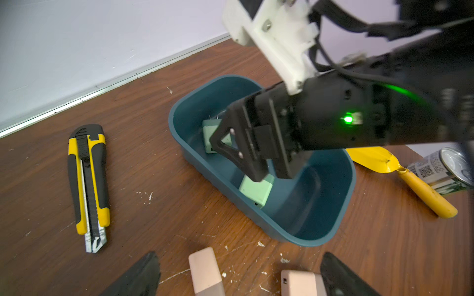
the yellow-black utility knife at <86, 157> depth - 214 mm
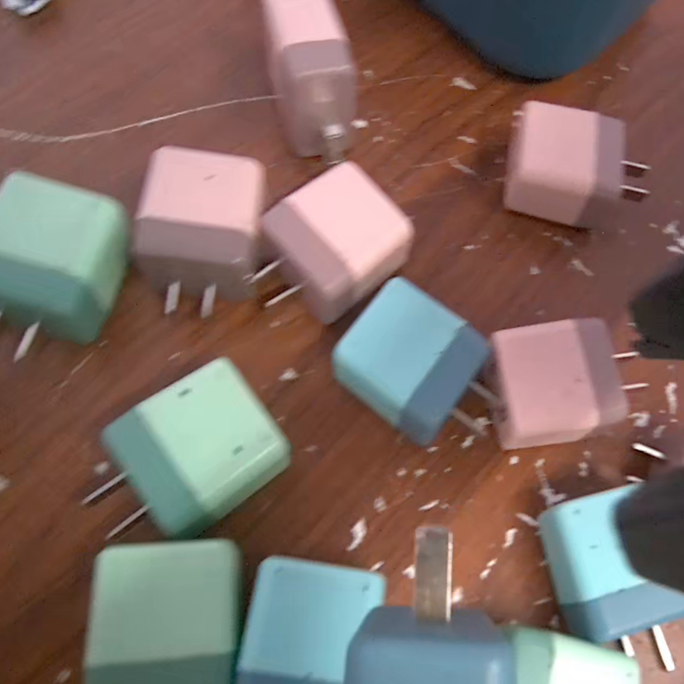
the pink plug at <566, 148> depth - 237 mm
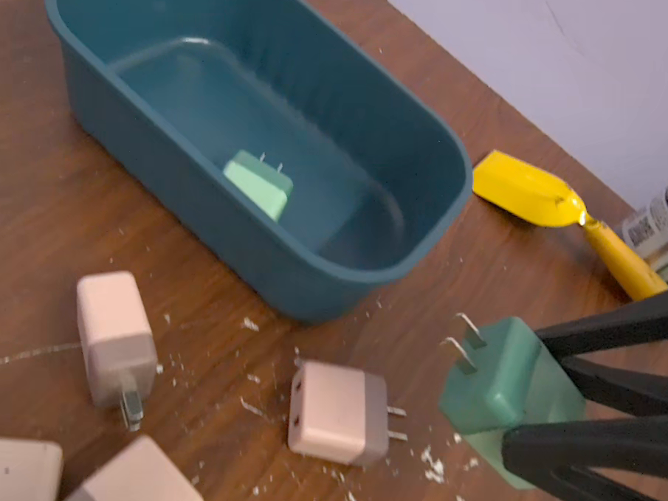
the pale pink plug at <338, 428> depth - 240 mm
